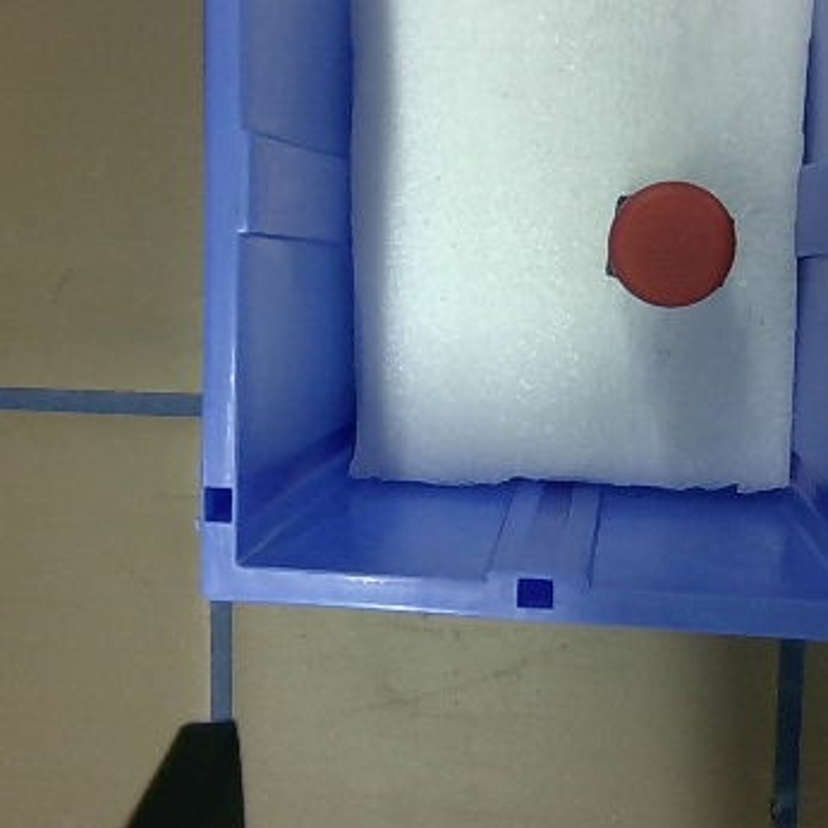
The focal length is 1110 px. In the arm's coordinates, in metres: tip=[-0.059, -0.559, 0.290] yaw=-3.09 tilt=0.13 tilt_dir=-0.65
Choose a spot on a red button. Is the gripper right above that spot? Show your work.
Red button: at (673, 238)
Where the gripper would land: (596, 480)
Offset right in the picture ≈ 0.025 m
Offset up in the picture ≈ 0.085 m
Picture right, in the arm's axes = (cos(yaw), sin(yaw)) = (cos(-3.09), sin(-3.09)) = (-0.999, -0.052)
Picture up, in the arm's axes = (-sin(yaw), cos(yaw)) = (0.052, -0.999)
Move = offset right · picture right + offset up · picture up = 0.025 · (-0.999, -0.052) + 0.085 · (0.052, -0.999) = (-0.021, -0.086) m
New position = tip + move = (-0.059, -0.559) + (-0.021, -0.086) = (-0.080, -0.645) m
Length of the move = √((-0.021)² + (-0.086)²) = 0.089 m
Lined up (within 0.02 m)? 0.089 ≥ 0.02, so no
